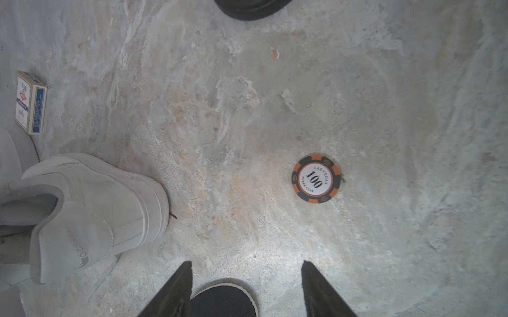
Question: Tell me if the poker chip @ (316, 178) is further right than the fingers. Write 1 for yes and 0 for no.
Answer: 1

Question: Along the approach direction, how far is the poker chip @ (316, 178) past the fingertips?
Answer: around 7.4cm

